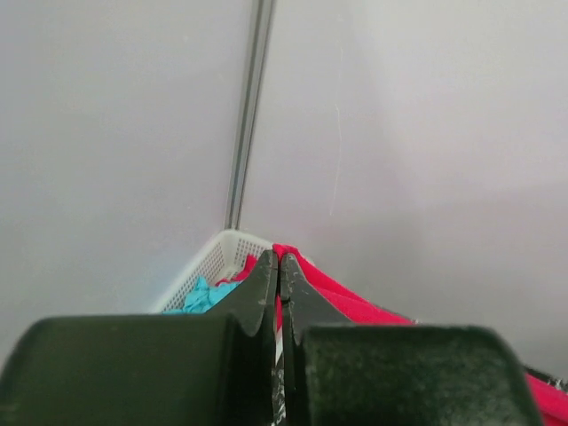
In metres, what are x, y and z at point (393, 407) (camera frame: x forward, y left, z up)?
(0.029, -0.009, -0.016)

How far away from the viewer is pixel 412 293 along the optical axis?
0.867 metres

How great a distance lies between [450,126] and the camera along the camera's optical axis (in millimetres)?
629

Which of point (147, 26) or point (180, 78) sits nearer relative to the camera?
point (147, 26)

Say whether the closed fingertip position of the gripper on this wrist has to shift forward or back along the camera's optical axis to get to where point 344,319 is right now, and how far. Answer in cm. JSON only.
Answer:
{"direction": "back", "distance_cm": 6.7}

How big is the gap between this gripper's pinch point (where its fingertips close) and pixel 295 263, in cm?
2.2

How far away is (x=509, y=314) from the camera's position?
0.804 m

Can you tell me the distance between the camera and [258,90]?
71.1 centimetres

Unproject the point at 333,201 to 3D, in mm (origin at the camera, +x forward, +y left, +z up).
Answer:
(798, -110, 33)

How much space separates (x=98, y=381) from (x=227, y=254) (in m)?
0.899

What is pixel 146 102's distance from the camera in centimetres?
44.1

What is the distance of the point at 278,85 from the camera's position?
0.693m

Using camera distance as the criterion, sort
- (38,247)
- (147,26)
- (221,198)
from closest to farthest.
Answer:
(38,247), (147,26), (221,198)

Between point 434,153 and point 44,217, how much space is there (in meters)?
0.632

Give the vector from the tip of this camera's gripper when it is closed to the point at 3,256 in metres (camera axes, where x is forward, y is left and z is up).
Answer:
(0.179, 0.269, -0.020)

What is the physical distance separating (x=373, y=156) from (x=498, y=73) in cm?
25.1

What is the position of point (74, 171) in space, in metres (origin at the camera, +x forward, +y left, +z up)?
(0.373, 0.229, 0.049)

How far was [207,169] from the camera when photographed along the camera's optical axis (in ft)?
2.244

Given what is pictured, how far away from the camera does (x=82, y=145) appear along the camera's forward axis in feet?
1.215

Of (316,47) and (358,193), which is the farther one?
(358,193)

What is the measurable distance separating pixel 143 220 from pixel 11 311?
8.21 inches

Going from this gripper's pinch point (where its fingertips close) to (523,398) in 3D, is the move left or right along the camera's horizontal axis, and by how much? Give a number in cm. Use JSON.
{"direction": "right", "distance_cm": 2.3}

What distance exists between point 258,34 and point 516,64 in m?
0.443

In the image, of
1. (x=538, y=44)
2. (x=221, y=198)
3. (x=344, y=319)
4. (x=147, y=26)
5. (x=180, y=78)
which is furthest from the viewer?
(x=221, y=198)

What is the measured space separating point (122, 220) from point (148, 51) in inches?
8.84

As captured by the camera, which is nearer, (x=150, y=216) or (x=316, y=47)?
(x=150, y=216)

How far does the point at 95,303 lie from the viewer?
491mm
